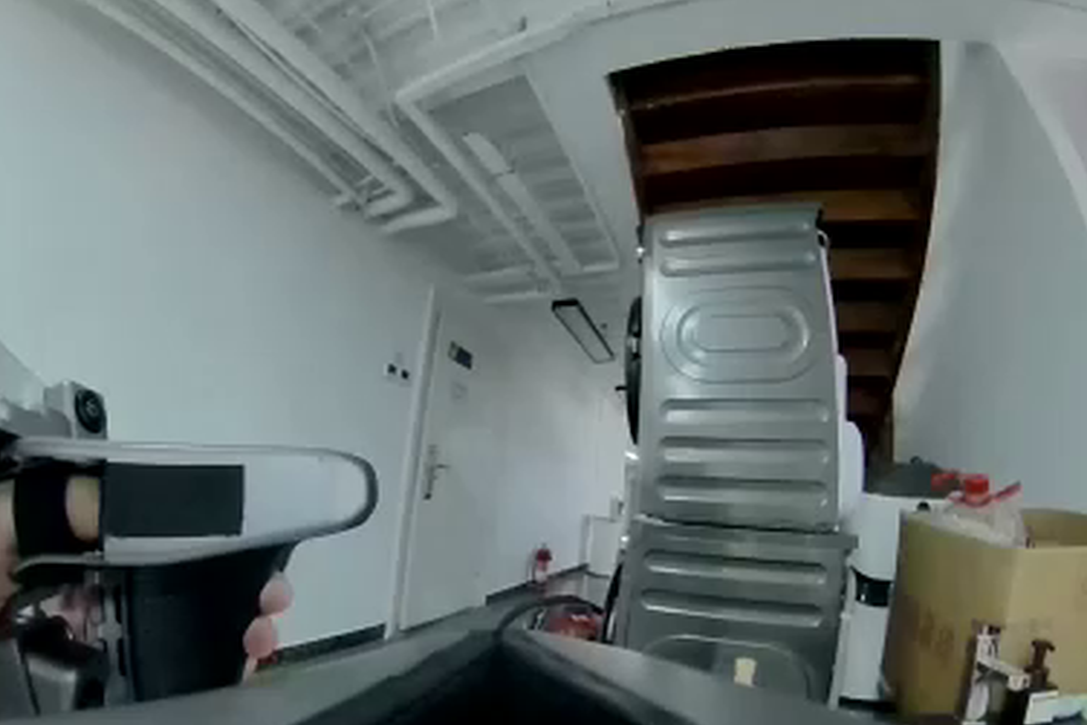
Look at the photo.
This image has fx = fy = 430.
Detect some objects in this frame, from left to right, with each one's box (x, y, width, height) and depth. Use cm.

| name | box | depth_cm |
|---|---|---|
| white door | [402, 312, 95, 315] | 274.4 |
| silver metal panel | [619, 517, 234, 185] | 85.7 |
| silver metal panel | [639, 205, 199, 326] | 94.2 |
| white cylinder | [833, 598, 57, 104] | 109.4 |
| white cylinder | [847, 494, 75, 87] | 117.5 |

